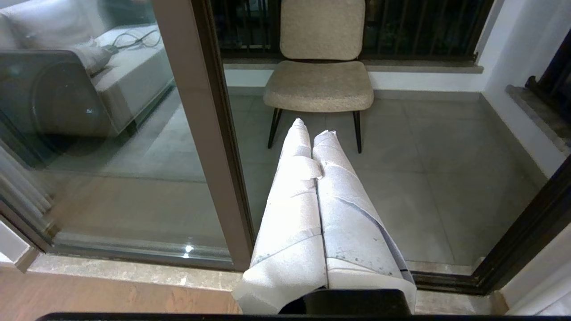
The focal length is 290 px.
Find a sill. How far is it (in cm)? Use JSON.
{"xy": [381, 66], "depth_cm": 218.9}
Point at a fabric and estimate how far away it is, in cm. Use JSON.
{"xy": [308, 87], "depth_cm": 174.7}
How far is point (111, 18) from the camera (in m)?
0.572
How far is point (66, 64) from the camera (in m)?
0.652
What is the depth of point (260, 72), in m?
2.370
